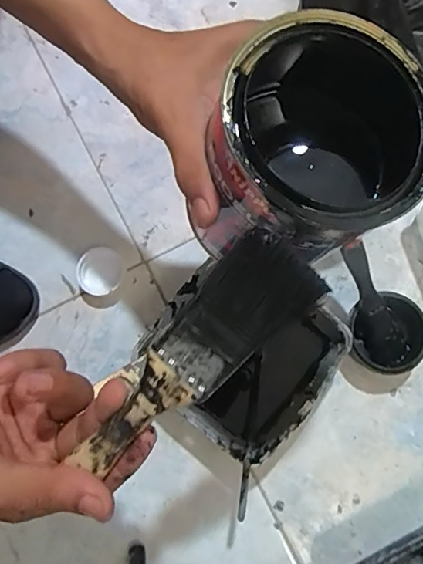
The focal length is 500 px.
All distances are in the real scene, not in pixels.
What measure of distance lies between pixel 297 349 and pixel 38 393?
1.042 feet

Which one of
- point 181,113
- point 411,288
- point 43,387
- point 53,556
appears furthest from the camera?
point 411,288

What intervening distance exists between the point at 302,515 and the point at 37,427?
1.067ft

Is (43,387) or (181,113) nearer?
(43,387)

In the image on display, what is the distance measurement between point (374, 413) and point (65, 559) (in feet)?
1.103

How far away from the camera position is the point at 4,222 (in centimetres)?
56.3

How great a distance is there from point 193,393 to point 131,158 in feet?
1.322

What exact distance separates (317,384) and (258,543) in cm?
17.4

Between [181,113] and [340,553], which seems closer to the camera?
[181,113]

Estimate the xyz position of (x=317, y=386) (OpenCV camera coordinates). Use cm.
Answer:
(9.8, 9.6, 45.7)

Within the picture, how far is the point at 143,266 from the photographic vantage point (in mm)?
548

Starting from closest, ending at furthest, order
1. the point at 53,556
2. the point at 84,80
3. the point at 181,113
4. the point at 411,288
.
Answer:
the point at 181,113 → the point at 53,556 → the point at 411,288 → the point at 84,80

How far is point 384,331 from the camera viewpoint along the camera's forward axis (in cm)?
49.4

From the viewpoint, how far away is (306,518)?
0.498 metres

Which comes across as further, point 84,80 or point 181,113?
point 84,80

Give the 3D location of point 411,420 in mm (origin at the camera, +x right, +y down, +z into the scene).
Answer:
(207, 143, 510)

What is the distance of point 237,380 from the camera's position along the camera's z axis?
505 millimetres

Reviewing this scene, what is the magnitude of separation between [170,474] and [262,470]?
0.304ft

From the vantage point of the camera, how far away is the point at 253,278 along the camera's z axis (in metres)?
0.208

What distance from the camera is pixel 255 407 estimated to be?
495 millimetres

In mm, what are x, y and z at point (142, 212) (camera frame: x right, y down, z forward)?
(-77, -78, 559)

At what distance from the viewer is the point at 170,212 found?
0.555 meters

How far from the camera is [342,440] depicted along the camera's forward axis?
50.9 centimetres
